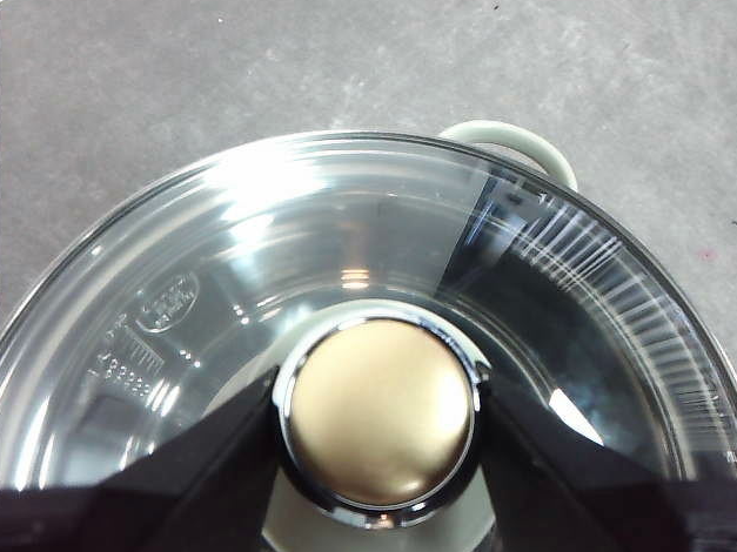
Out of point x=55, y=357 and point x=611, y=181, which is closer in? point x=55, y=357
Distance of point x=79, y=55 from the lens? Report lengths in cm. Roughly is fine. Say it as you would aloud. forty-one centimetres
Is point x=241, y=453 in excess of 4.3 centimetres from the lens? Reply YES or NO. YES
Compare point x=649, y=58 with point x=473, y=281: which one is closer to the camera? point x=473, y=281
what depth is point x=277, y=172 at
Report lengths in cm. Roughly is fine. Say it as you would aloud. twenty-one centimetres
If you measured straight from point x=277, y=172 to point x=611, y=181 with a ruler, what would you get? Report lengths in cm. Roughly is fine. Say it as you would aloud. twenty-seven centimetres
